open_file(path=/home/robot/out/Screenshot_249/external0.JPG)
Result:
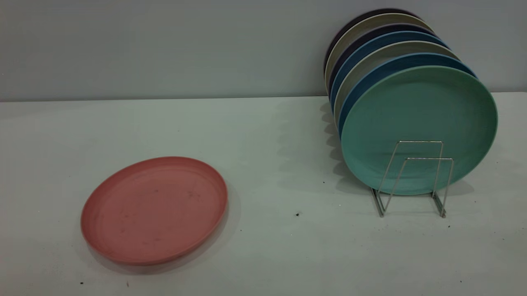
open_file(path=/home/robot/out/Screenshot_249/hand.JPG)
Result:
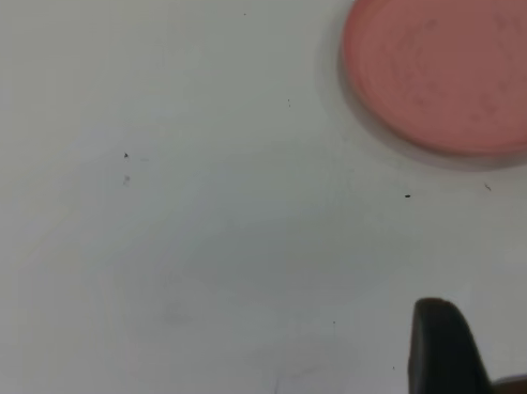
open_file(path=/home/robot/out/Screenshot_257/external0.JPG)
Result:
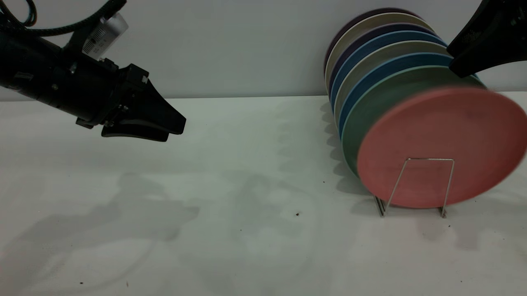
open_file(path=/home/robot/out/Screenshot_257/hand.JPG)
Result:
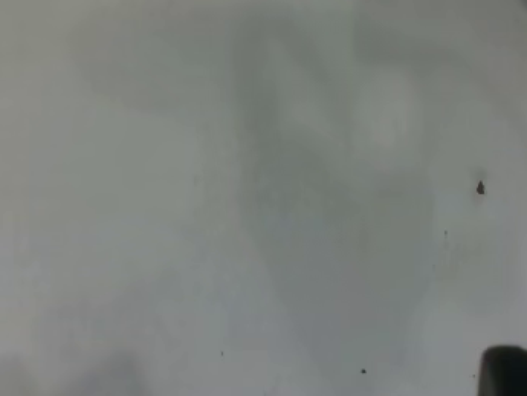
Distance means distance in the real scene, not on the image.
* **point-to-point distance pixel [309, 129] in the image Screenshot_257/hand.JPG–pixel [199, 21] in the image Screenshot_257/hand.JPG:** 5 centimetres
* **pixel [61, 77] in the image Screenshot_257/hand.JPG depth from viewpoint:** 24 centimetres
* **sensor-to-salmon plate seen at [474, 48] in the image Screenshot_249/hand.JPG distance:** 52 centimetres
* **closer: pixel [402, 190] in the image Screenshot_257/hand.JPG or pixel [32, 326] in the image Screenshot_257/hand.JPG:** pixel [32, 326] in the image Screenshot_257/hand.JPG
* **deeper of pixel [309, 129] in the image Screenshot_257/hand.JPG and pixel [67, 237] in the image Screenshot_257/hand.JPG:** pixel [309, 129] in the image Screenshot_257/hand.JPG
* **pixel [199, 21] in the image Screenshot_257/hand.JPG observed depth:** 27 centimetres
